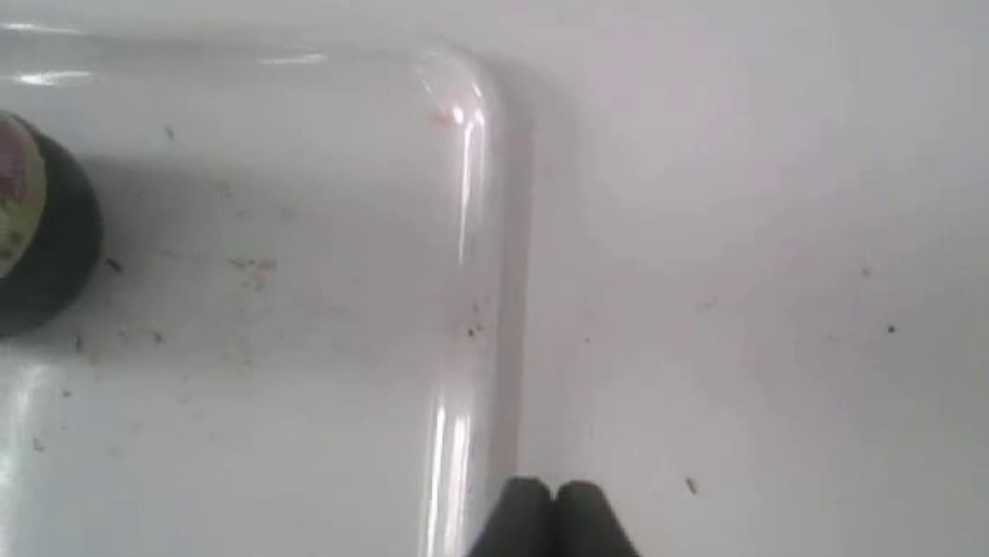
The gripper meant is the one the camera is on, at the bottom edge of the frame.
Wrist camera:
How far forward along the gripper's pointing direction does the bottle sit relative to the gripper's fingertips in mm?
approximately 128 mm
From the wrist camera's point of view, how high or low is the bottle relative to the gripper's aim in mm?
15 mm up
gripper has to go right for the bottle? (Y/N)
N
